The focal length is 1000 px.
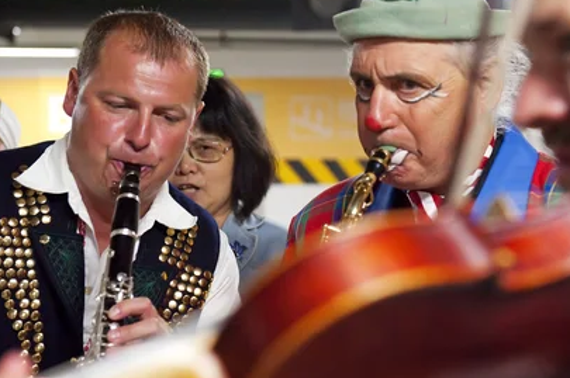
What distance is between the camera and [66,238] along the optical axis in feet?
7.16

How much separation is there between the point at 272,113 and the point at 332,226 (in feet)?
25.2

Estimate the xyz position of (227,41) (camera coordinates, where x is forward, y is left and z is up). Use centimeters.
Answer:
(1020, 59, 150)

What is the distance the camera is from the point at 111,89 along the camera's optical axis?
213 centimetres

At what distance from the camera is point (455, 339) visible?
58 centimetres

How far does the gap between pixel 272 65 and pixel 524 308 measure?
9403mm

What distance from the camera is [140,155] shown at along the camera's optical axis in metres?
2.10

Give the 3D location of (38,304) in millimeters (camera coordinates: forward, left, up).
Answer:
(2126, 514, -241)

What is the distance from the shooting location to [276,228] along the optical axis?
11.6 ft

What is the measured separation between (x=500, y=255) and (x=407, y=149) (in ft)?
4.28

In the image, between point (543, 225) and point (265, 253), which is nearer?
point (543, 225)

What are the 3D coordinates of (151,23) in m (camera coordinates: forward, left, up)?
(2.24, 0.30, 0.37)

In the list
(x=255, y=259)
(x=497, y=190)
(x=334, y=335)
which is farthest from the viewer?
(x=255, y=259)

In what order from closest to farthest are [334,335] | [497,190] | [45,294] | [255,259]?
[334,335], [497,190], [45,294], [255,259]

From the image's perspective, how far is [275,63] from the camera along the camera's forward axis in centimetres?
990

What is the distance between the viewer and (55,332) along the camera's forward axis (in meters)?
2.13

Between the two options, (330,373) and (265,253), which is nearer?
(330,373)

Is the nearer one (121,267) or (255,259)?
(121,267)

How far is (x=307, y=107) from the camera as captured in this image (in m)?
9.51

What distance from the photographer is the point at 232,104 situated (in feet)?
10.9

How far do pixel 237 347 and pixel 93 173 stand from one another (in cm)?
162

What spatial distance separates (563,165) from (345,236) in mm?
243

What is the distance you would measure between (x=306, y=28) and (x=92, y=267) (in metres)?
5.48
